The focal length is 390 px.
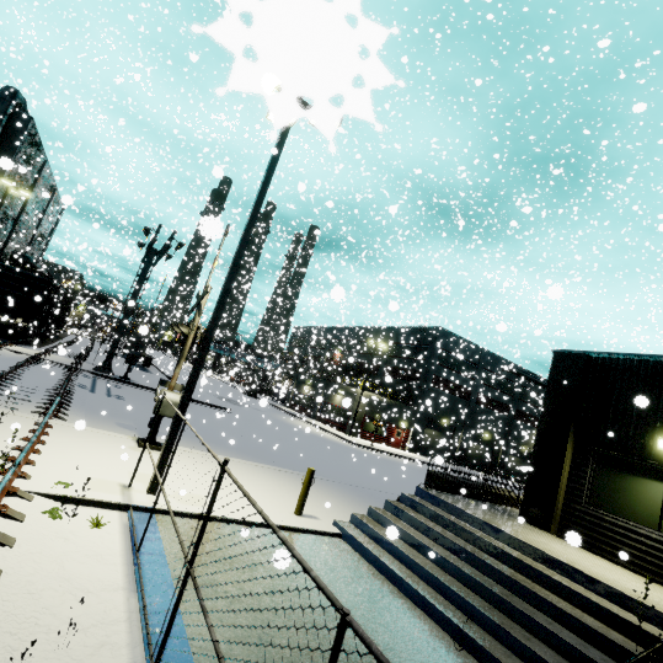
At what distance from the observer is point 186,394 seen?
331 inches

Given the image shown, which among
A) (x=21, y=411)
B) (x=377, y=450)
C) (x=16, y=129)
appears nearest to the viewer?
(x=21, y=411)

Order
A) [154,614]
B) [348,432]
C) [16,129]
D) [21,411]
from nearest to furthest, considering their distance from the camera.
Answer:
[154,614]
[21,411]
[16,129]
[348,432]

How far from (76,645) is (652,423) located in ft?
39.2

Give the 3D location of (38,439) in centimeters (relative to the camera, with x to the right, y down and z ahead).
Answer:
(-686, 254, 900)

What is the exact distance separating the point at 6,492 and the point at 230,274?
5532 mm

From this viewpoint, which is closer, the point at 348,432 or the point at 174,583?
the point at 174,583

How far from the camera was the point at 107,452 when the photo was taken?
986cm

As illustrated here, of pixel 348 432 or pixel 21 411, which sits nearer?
pixel 21 411

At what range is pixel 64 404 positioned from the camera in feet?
45.0

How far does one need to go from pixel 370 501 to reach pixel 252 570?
27.1 feet

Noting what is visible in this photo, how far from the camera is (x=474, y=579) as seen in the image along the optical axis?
25.5ft

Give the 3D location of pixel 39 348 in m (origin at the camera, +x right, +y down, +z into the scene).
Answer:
(-22.00, 1.33, 28.84)

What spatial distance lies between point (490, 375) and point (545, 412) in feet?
141

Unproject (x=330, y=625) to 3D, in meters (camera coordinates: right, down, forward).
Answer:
(-0.03, 4.31, 5.85)

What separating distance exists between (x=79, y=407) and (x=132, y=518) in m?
9.62

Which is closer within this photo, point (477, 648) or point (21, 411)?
point (477, 648)

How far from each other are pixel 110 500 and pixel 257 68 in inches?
343

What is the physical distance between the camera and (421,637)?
6392 mm

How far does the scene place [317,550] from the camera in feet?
27.8

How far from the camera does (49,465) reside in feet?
25.6

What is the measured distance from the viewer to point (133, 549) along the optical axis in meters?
6.05

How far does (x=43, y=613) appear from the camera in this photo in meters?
4.22
